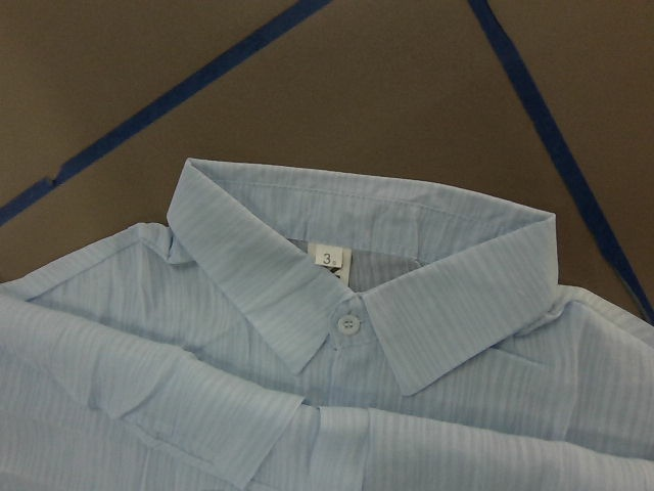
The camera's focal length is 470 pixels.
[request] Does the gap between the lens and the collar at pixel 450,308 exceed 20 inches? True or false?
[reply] False
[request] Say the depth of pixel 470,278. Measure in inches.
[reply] About 9.3 inches.
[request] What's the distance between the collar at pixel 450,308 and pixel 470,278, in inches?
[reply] Roughly 0.7 inches in a straight line.
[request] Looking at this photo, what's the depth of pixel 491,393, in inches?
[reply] 9.7 inches.
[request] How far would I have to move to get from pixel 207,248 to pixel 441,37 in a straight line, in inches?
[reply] Looks like 6.6 inches.
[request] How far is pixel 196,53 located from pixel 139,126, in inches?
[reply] 2.1 inches
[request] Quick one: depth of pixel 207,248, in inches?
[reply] Close to 10.4 inches.
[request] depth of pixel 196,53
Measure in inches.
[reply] 10.6 inches, roughly.
